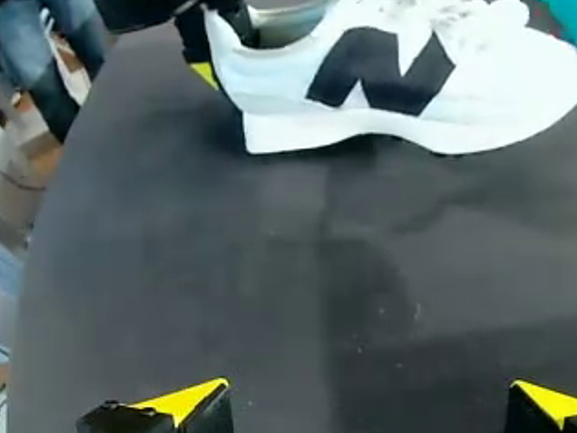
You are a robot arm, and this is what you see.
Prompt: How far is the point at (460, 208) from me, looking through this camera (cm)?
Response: 27.5

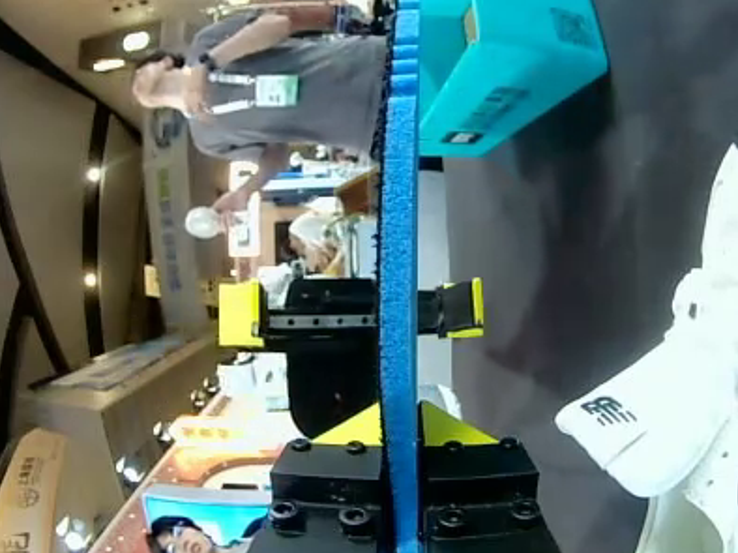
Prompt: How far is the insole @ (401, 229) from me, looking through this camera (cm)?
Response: 7.9

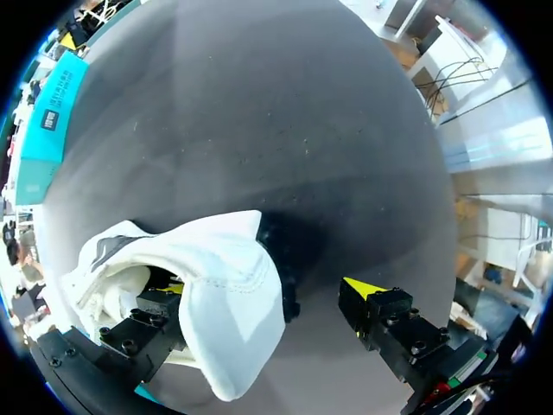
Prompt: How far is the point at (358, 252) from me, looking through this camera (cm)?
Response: 15.6

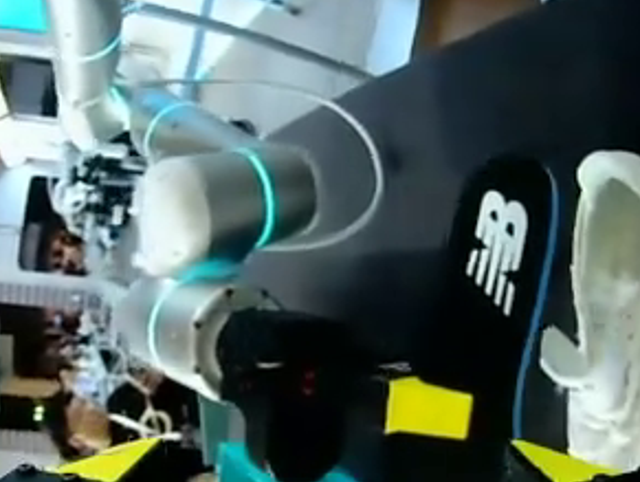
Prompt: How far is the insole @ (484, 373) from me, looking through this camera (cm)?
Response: 20.0

